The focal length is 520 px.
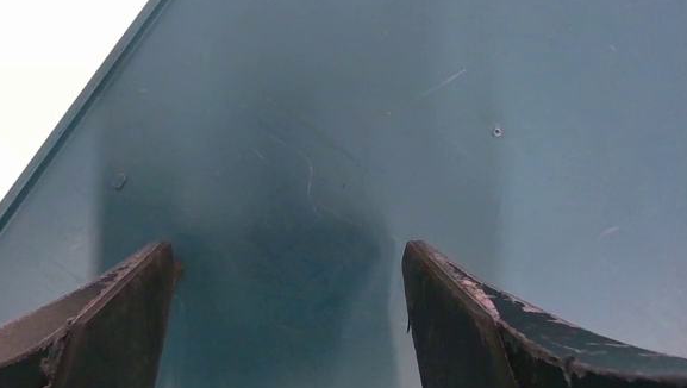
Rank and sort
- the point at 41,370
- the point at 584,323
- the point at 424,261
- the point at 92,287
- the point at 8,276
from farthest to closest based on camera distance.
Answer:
the point at 584,323, the point at 8,276, the point at 424,261, the point at 92,287, the point at 41,370

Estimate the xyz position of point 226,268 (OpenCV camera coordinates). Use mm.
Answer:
(-40, 25, 174)

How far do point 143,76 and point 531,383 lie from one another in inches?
6.12

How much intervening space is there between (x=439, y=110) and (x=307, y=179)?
0.188ft

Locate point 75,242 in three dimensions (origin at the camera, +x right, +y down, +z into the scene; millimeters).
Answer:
(-90, 16, 164)

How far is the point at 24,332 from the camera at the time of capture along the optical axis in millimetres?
79

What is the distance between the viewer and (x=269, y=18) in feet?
0.61

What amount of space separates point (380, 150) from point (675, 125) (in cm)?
12.1

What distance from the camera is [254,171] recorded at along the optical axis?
17.9cm

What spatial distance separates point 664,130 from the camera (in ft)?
0.70

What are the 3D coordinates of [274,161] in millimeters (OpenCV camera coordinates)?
(-25, -12, 181)

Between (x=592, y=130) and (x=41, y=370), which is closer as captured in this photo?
(x=41, y=370)

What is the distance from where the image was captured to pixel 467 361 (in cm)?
9.8

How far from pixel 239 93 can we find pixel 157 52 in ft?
0.11

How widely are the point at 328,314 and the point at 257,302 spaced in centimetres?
2.5

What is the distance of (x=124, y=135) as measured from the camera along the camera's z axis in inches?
6.74

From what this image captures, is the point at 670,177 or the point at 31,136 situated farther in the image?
the point at 670,177

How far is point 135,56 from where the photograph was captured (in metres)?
0.18

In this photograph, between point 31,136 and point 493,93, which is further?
point 493,93

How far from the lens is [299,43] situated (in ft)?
0.62

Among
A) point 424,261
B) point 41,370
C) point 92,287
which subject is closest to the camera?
point 41,370

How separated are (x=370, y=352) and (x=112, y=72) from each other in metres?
0.13

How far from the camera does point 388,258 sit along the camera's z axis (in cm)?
18.6
